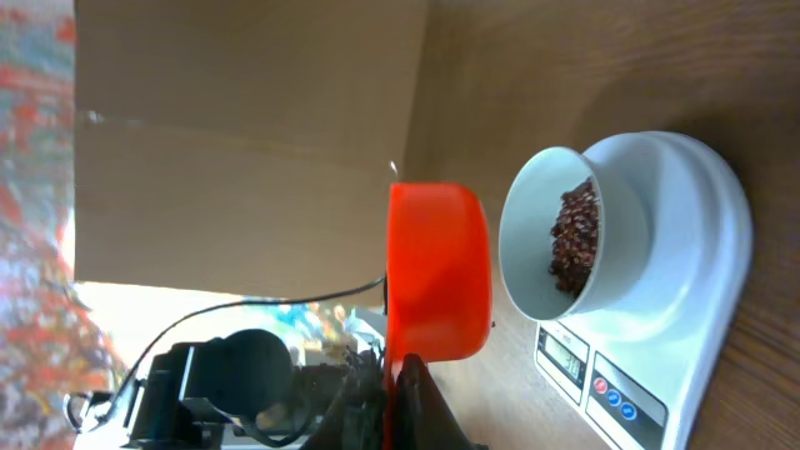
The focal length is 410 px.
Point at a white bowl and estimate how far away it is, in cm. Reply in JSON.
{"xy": [556, 169], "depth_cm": 30.6}
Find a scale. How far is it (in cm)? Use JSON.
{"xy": [626, 355], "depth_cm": 27.8}
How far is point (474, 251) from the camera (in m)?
0.111
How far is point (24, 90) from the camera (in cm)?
203.6
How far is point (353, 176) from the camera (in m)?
1.056
